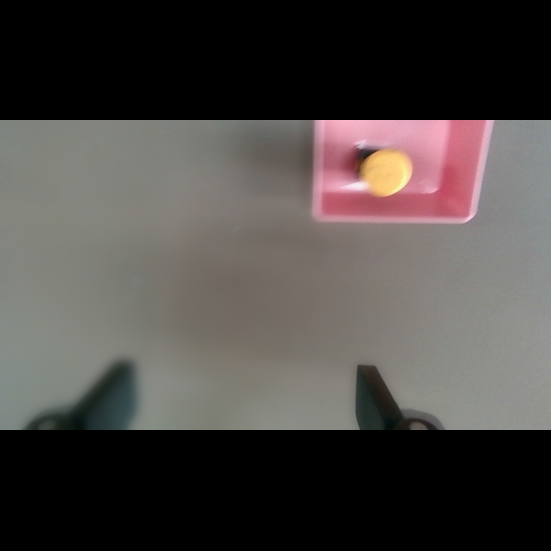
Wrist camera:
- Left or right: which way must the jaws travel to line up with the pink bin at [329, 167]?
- right
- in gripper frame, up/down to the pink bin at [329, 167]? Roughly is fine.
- 4 inches up
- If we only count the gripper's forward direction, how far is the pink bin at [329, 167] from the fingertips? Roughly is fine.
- 10 inches
